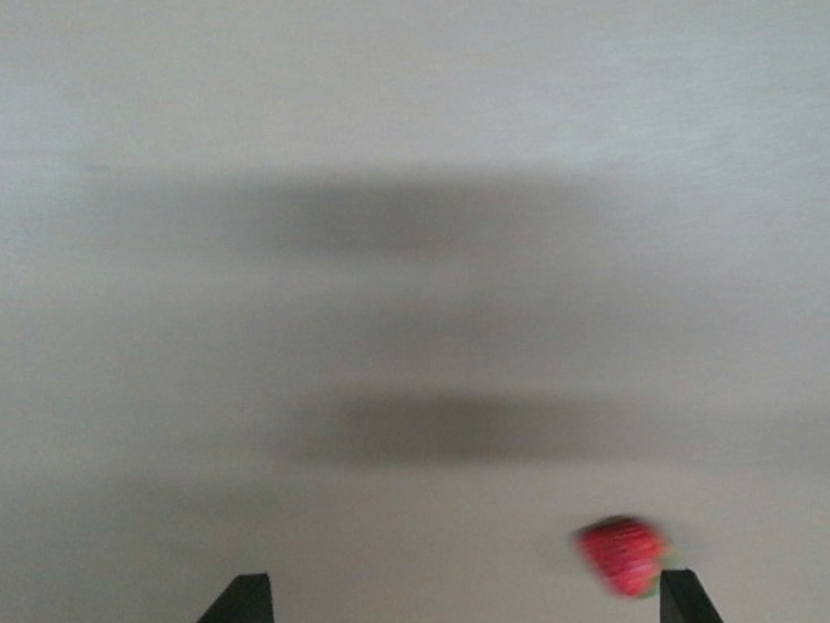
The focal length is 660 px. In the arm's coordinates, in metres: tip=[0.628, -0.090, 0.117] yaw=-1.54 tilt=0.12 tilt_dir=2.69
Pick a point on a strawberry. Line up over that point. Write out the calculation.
Strawberry: at (626, 548)
Spot straight below the gripper: (499, 416)
Error right in the picture ~ 0.054 m
Error up in the picture ~ -0.055 m
Picture right, in the arm's axes = (cos(yaw), sin(yaw)) = (cos(-1.54), sin(-1.54)) = (0.031, -1.000)
Picture up, in the arm's axes = (-sin(yaw), cos(yaw)) = (1.000, 0.031)
Move = error right * picture right + error up * picture up = 0.054 * (0.031, -1.000) + (-0.055) * (1.000, 0.031) = (-0.053, -0.056) m
Goal = tip + move = (0.628, -0.090) + (-0.053, -0.056) = (0.575, -0.146) m
Length of the move = sqrt((-0.053)**2 + (-0.056)**2) = 0.077 m
Lined up to begin with (within 0.02 m)? 0.077 >= 0.02, so no
